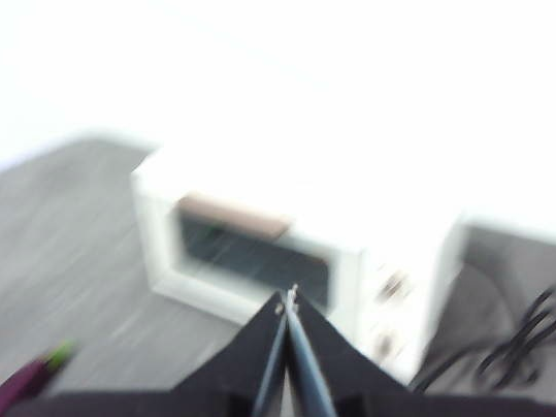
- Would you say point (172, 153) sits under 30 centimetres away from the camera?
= no
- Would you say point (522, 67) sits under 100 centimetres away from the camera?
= yes
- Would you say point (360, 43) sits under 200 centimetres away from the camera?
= yes
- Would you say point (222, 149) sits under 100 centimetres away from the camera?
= yes
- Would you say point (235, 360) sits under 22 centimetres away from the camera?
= yes
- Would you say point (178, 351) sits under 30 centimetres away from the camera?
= no
